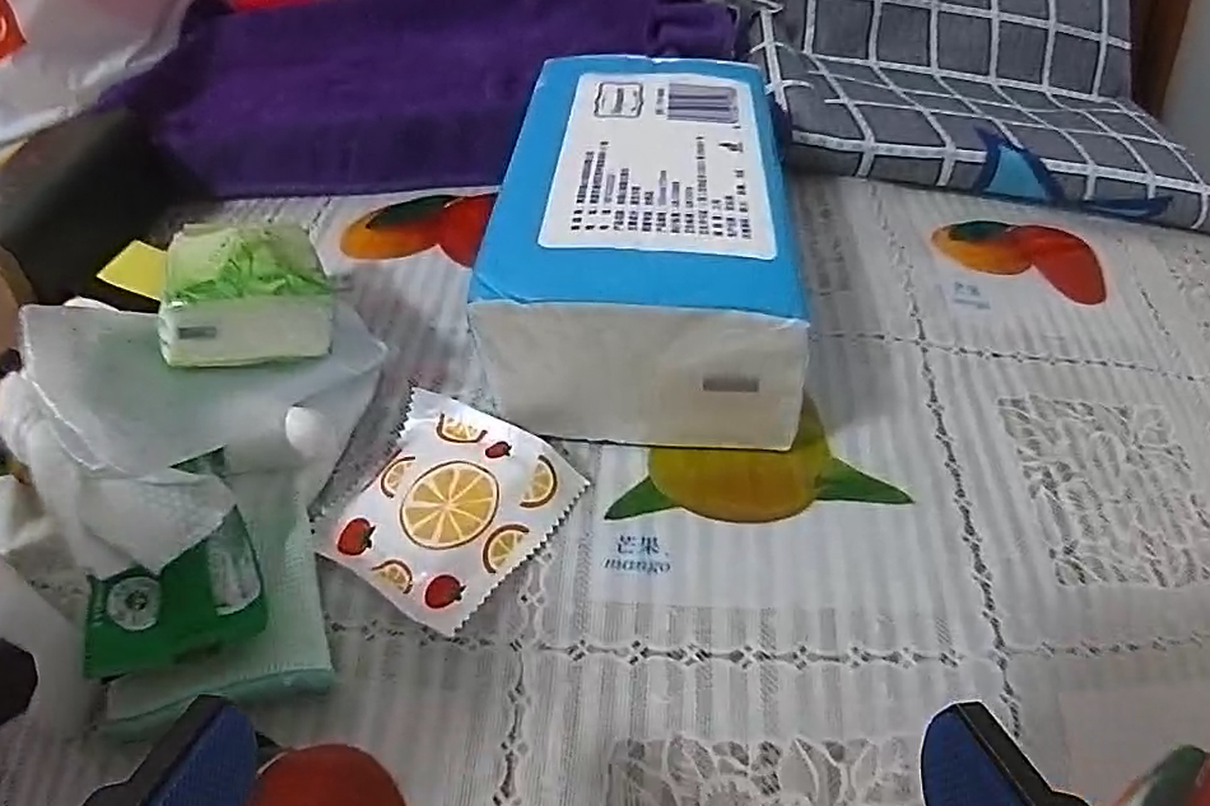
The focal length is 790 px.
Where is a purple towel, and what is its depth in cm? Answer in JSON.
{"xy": [400, 87], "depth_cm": 40.0}
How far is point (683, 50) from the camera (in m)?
0.343
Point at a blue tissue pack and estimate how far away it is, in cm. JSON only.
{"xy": [634, 293], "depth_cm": 19.3}
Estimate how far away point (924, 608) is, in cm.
19.5
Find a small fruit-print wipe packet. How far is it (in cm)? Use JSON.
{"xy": [471, 494], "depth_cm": 21.9}
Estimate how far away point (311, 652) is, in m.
0.184
